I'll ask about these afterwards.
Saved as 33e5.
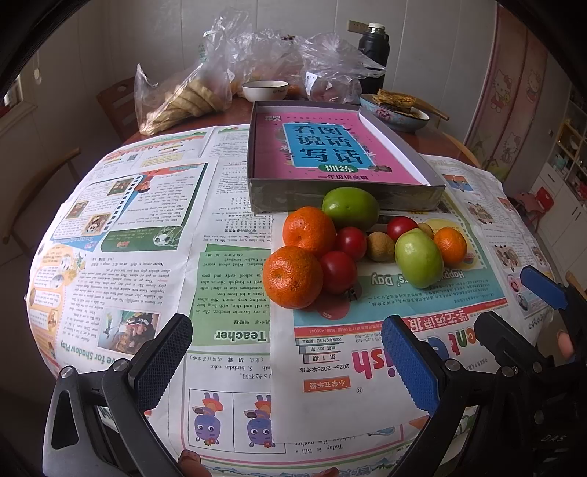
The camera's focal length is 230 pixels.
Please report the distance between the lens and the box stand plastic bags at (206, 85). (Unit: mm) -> 382
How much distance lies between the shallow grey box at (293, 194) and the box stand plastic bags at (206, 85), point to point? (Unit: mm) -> 411
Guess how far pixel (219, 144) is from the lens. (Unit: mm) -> 325
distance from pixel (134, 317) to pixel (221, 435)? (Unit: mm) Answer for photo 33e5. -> 111
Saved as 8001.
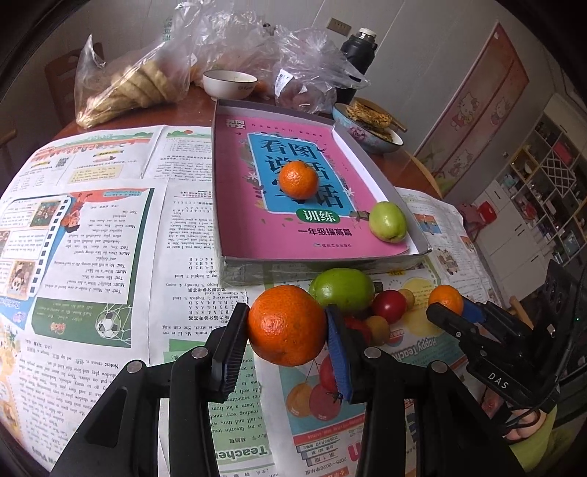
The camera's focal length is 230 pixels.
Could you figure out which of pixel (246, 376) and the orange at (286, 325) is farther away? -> pixel (246, 376)
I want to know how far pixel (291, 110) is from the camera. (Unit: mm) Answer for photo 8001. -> 344
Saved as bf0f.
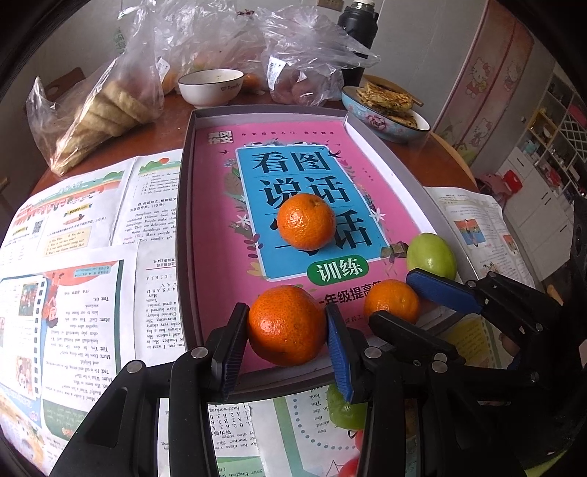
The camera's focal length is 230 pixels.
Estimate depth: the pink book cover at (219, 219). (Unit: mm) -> 177
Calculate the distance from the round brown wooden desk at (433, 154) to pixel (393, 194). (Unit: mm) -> 265
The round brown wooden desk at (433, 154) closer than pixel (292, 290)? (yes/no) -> no
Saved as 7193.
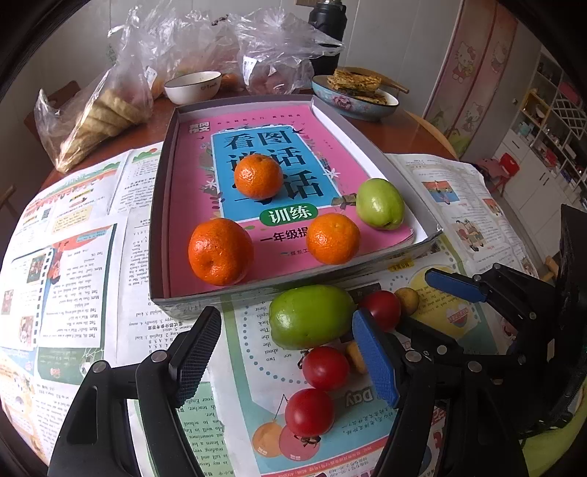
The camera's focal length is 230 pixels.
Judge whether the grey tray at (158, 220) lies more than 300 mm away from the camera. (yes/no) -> no
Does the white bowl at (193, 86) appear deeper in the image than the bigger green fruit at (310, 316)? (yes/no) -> yes
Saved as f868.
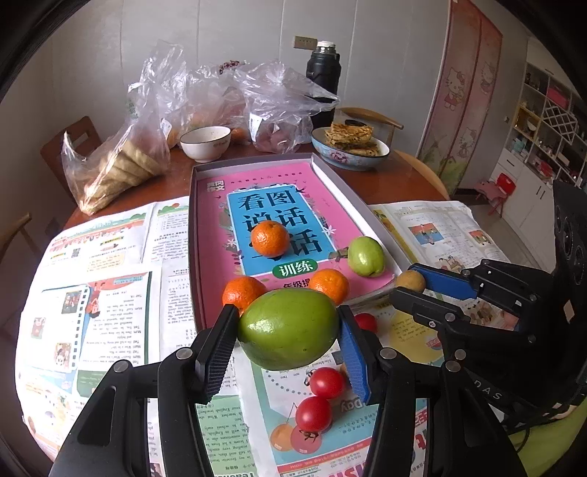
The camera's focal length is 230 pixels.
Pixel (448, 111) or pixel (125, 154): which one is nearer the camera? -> pixel (125, 154)
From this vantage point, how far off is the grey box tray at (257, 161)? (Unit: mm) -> 384
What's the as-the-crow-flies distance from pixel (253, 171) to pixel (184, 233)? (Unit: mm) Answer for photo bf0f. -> 105
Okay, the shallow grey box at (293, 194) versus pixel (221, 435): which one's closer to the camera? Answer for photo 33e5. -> pixel (221, 435)
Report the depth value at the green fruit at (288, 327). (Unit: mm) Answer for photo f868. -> 96
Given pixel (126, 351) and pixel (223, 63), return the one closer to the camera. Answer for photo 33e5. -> pixel (126, 351)
